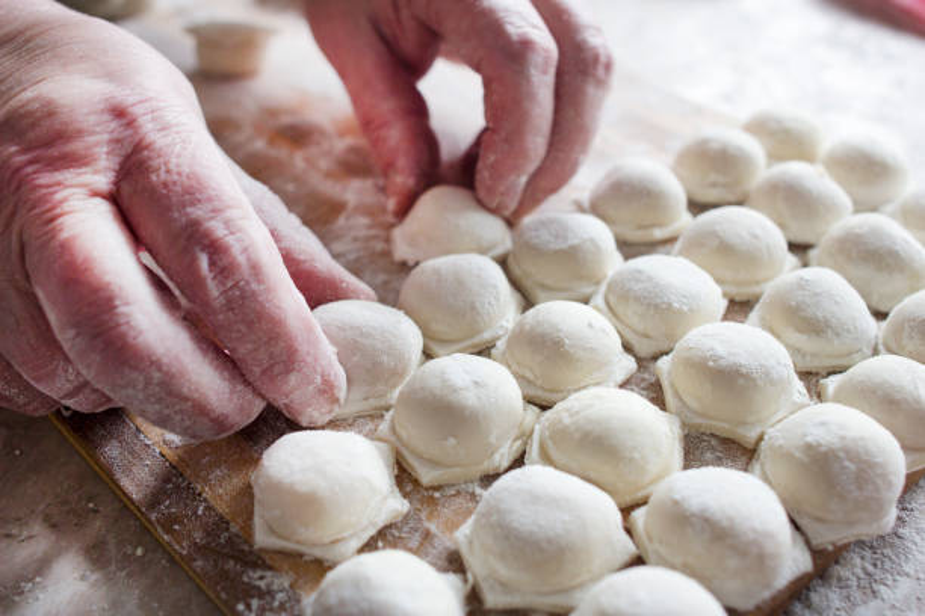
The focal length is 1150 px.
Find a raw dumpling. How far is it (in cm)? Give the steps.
Pixel: (721, 535)
Edge pixels: (649, 502), (807, 571)
Apparent span = √((807 - 649)² + (571 - 502)²) = 172 px
Actual span ≈ 3.6 cm
Depth = focal length · actual span / apparent span = 1150 · 3.6 / 172 = 24.1 cm
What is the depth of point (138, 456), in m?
0.268
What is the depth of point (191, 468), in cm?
26.5
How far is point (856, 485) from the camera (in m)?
0.248
